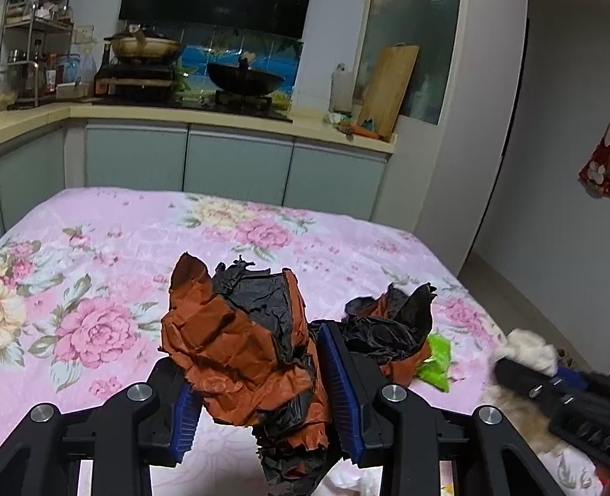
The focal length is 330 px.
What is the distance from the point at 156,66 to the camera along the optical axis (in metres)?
1.01

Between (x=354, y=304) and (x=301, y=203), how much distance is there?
0.92 metres

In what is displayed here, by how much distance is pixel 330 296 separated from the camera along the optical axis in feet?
1.22

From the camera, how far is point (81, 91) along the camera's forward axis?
100.9 centimetres

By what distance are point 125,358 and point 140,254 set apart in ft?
0.51

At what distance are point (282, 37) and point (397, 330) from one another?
1651mm

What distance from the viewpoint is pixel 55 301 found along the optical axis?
0.786 ft

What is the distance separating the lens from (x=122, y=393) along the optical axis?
2.64 inches

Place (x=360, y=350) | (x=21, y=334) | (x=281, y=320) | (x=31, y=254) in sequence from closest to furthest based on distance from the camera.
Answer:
1. (x=281, y=320)
2. (x=360, y=350)
3. (x=21, y=334)
4. (x=31, y=254)

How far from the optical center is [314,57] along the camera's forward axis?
146.8cm

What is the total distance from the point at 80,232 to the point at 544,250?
240.2 cm

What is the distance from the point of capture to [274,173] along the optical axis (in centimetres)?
113.9

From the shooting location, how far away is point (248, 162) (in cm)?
109.5

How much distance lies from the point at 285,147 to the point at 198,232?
0.76m

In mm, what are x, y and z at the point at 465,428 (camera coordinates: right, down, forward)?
(42, 45, 68)

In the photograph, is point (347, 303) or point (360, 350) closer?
point (360, 350)

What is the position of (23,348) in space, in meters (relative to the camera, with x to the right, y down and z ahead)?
(-0.223, 0.082, 0.186)

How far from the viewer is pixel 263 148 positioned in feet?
3.56

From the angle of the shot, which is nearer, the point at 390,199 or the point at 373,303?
the point at 373,303

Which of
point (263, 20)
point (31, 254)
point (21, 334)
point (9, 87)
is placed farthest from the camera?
point (263, 20)

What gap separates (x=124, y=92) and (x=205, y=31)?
50.3 centimetres

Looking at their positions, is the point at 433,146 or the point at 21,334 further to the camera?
the point at 433,146

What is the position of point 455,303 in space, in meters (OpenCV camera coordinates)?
(0.201, 0.072, 0.405)
